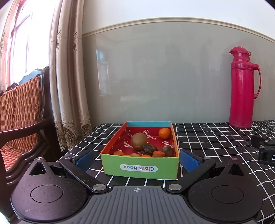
How far are the small orange at (164,133) and the box at (140,168) from each other? No need to be exact. 21 centimeters
So how far away from us is the box at (140,168) in this picture? No need to be exact. 26 centimeters
Estimate the camera's range to the small orange at (164,133). No need to be exact. 45 centimeters
From this vantage point, how far off is the kiwi at (139,141)? No need to be exact. 38 centimeters
For point (142,126) and point (123,69), whose distance to the camera is larger? Point (123,69)
How far does the camera sit from point (202,105)? No need to be exact. 61 centimeters
Distance of point (118,158) from the lens? No need to be exact. 26 centimeters
